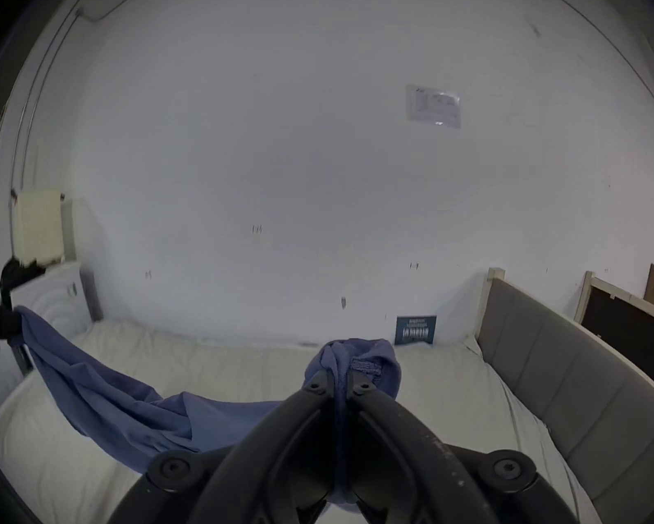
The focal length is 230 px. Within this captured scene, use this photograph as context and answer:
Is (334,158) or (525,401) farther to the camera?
(334,158)

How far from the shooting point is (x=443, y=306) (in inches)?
35.29

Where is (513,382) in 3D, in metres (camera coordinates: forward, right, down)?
(0.512, 0.586, 0.380)

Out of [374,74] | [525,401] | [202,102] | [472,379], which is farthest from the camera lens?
[202,102]

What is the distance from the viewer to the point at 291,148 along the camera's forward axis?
0.809 metres

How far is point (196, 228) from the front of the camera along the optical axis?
35.61 inches

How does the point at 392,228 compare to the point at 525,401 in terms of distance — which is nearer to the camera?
the point at 525,401

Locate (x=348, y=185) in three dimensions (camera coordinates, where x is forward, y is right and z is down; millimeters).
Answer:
(826, 75, -282)

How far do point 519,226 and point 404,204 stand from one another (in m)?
0.565

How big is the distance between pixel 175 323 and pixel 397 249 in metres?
1.129

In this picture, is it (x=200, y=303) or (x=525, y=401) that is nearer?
(x=525, y=401)

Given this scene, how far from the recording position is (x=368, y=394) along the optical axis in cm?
8.0

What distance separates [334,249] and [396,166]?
39.3 centimetres

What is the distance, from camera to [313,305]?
93.6 centimetres

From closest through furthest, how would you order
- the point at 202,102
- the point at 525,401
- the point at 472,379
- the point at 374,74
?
the point at 525,401
the point at 472,379
the point at 374,74
the point at 202,102

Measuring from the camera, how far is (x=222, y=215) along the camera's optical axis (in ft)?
2.903

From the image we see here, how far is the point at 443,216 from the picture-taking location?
2.690ft

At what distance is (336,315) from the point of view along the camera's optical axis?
93.8 centimetres

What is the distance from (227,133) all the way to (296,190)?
0.389 m

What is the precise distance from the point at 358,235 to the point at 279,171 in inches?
15.22

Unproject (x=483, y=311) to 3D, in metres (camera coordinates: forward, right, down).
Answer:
(0.795, 0.635, 0.197)

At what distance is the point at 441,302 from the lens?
893 mm

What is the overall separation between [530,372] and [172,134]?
63.90 inches
